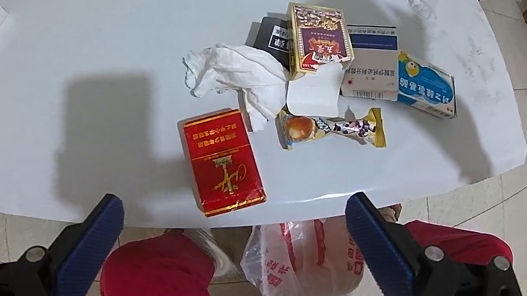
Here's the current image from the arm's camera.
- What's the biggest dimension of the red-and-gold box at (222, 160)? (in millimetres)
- I'd put the red-and-gold box at (222, 160) at 88 mm.
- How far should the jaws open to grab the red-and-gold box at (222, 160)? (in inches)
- I'd say 2.2 in.
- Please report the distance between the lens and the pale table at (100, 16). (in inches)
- The depth is 12.2 in.
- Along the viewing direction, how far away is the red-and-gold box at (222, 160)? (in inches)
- Looks like 9.4 in.
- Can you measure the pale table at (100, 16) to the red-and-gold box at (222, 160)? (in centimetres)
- Close to 24.1 cm.
